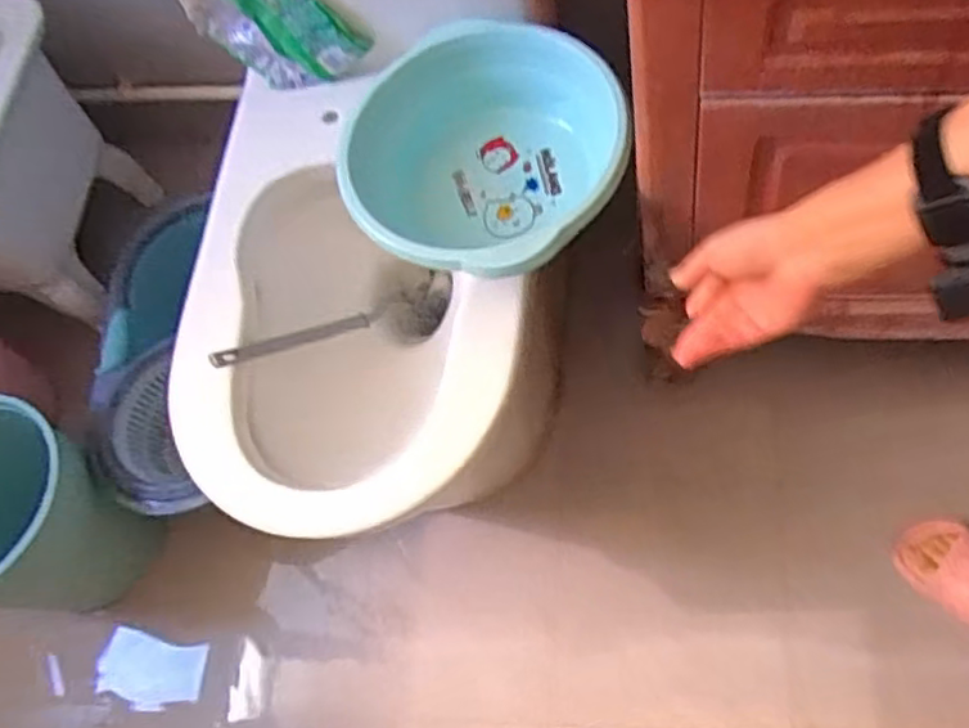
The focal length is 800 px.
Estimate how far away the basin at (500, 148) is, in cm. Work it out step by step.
Edge pixels: (336, 150), (631, 148)
True size ≈ 30.2 cm
Size in pixels = sqrt((631 - 336)^2 + (150 - 148)^2) = 295 px
Distance from the camera = focal length * true size / size in pixels = 800 * 30.2 / 295 = 81.9 cm
